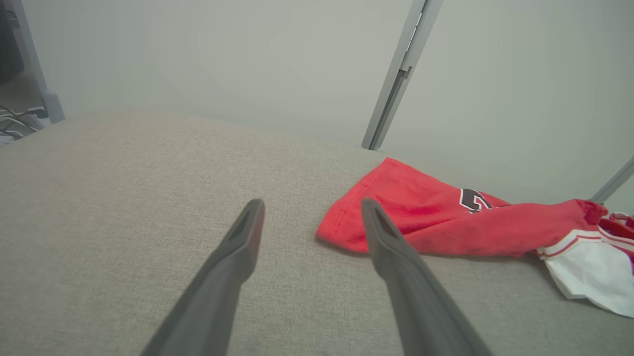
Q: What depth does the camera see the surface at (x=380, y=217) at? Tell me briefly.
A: Estimated at 0.090 m.
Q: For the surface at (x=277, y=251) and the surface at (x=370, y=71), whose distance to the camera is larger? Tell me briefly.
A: The surface at (x=370, y=71), I'd say.
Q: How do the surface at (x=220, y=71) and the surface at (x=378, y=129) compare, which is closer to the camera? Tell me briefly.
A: Should be the surface at (x=220, y=71).
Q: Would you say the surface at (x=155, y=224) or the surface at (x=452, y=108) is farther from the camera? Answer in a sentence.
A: The surface at (x=452, y=108) is farther.
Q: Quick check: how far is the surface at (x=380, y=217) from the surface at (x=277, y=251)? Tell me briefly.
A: Best guess: 0.155 m.
